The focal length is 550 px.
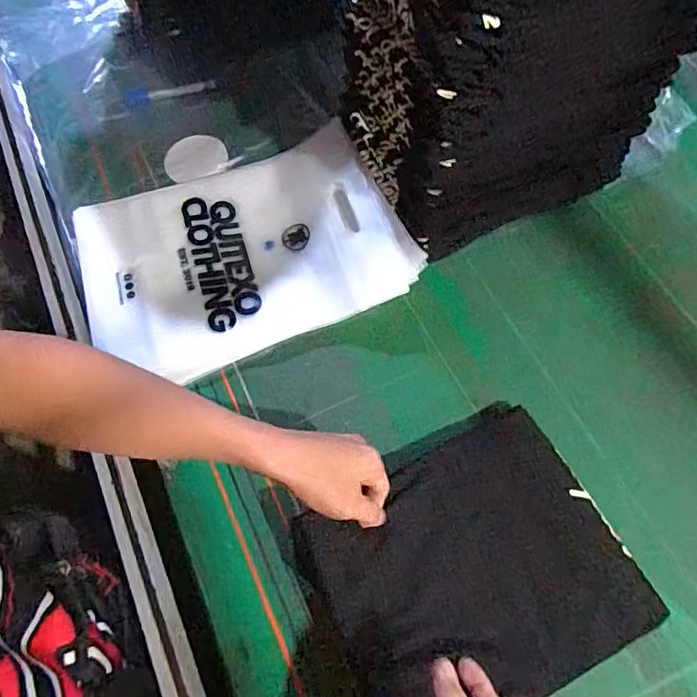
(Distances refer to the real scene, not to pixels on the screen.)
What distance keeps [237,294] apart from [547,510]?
40.1cm

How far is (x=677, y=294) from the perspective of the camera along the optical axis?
0.669 m

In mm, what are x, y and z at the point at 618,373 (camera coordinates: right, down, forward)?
(294, 27, 629)

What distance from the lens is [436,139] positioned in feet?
1.694

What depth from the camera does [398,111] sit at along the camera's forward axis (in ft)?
1.792

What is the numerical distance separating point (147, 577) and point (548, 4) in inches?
24.82

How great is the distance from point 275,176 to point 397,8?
0.932 ft

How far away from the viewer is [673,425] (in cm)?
60.9

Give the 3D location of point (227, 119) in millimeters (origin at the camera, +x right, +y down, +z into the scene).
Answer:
(-184, -346, 801)

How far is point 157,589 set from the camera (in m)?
0.551

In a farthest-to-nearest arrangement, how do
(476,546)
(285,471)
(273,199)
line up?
(273,199) > (476,546) > (285,471)

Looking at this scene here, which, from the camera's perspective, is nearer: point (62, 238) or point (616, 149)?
point (616, 149)

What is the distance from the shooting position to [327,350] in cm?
62.6

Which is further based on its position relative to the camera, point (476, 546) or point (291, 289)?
point (291, 289)

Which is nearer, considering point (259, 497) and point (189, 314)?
point (259, 497)

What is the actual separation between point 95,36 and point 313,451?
2.610 feet

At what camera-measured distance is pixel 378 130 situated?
0.621 meters

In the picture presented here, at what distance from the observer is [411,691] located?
1.607ft

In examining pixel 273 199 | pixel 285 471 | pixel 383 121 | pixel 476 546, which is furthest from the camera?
pixel 273 199

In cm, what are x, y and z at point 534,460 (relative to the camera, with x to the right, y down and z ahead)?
(18.0, 10.9, 56.0)

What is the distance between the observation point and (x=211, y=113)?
0.800m

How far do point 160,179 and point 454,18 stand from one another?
466 mm

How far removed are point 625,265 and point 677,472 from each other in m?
0.238
